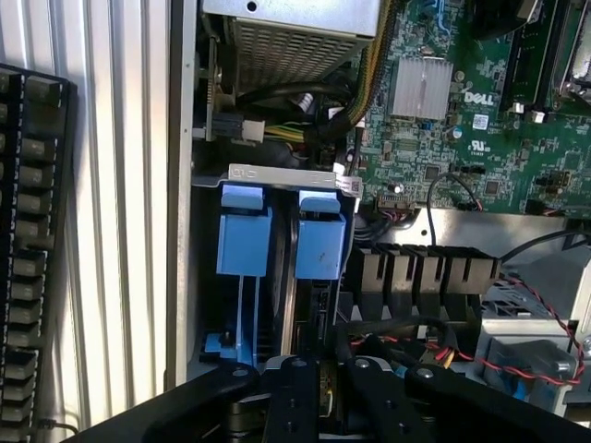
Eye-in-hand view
Prompt: What's the actual width across the ridged metal heatsink seen at (421, 89)? Roughly is fine. Use a full sentence.
Response: The span of the ridged metal heatsink seen at (421, 89) from edge to edge is 2 in.

Prompt: Do you think the disk seen at (282, 276) or the ridged metal heatsink seen at (421, 89) is closer to the camera? Use a full sentence.
Response: In the depth comparison of the disk seen at (282, 276) and the ridged metal heatsink seen at (421, 89), the closer one is the disk.

Prompt: How far apart are the disk seen at (282, 276) and the ridged metal heatsink seen at (421, 89) in real space, point to point? Roughly is fine. Use a full sentence.
Response: The vector from the disk seen at (282, 276) to the ridged metal heatsink seen at (421, 89) has a length of 8 in.

